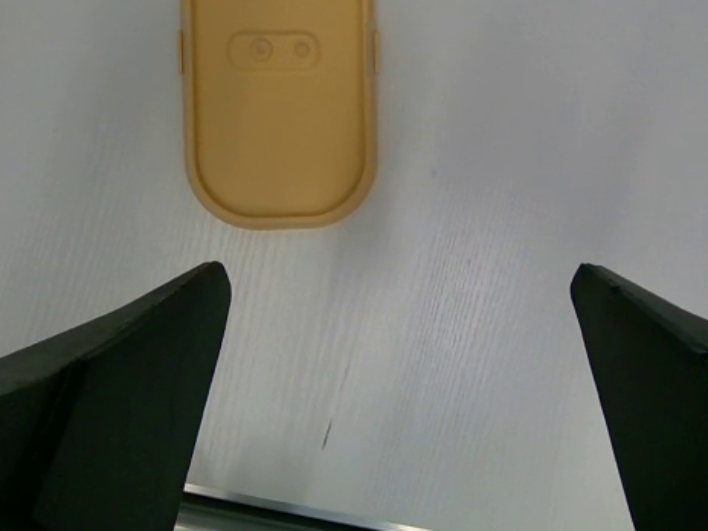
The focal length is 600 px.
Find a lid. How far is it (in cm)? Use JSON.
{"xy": [276, 38], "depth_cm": 31.3}
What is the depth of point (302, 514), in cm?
32.5
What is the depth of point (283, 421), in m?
0.32
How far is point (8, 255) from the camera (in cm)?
30.7
